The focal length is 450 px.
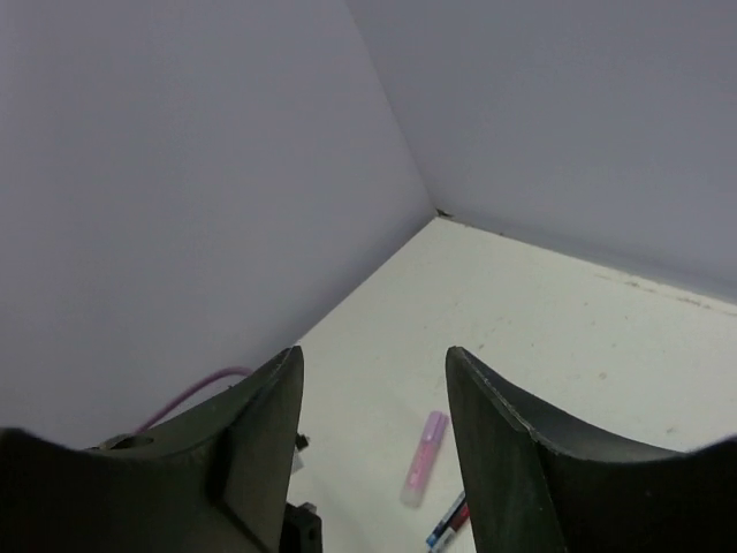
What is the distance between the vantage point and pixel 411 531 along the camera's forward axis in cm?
49.4

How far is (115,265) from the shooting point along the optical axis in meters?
0.663

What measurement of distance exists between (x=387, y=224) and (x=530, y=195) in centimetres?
30.7

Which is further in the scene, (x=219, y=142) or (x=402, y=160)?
(x=402, y=160)

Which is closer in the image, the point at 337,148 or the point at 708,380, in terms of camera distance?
the point at 708,380

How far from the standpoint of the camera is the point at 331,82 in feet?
2.479

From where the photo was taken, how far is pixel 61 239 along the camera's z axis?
24.17 inches

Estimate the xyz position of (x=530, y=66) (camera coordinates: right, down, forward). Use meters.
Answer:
(0.184, -0.262, 0.541)

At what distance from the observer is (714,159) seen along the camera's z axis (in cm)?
45.0

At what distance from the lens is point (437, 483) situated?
1.715 ft

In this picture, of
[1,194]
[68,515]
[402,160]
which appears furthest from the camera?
[402,160]

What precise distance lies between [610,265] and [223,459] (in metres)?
0.684

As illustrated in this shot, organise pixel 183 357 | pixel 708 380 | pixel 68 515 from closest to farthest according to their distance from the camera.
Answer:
pixel 68 515
pixel 708 380
pixel 183 357

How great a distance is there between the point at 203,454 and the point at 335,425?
60.9 cm

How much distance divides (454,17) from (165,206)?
19.09 inches

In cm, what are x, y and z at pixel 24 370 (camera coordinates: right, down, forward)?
(-50.5, 12.4, 64.0)

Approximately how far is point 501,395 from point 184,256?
703 millimetres

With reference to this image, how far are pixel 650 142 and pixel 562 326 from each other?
0.804 feet

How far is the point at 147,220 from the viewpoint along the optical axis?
26.30 inches

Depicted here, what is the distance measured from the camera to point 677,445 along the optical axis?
1.449 feet

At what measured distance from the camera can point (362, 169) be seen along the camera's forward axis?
844mm

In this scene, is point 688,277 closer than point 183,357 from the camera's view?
Yes

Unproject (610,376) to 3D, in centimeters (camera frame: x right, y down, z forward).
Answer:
(27.1, 10.7, 52.3)
